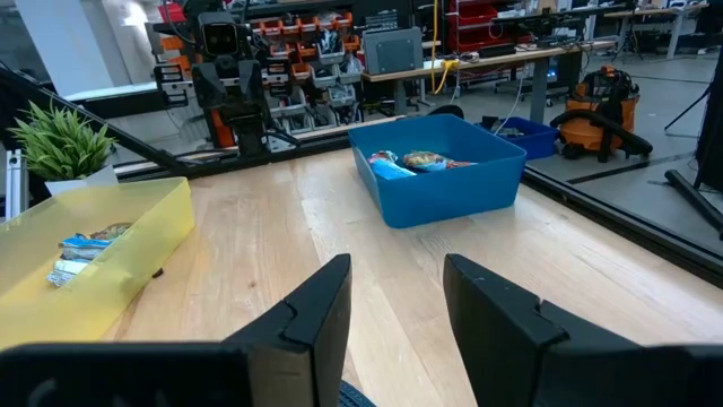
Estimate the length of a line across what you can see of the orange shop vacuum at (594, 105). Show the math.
True span ≈ 57.1 cm
Opposite edges: (587, 74), (607, 159)
Span in the image = √((607 − 587)² + (159 − 74)²) = 87 px
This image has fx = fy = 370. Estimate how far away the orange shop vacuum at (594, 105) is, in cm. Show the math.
Distance from the camera = focal length × true span / span in the image = 370 × 57.1 / 87 = 242.8 cm
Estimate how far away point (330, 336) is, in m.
0.071
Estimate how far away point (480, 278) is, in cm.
8.7
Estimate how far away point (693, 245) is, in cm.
32.5
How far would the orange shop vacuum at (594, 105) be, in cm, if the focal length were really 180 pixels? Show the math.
Distance from the camera = focal length × true span / span in the image = 180 × 57.1 / 87 = 118.1 cm
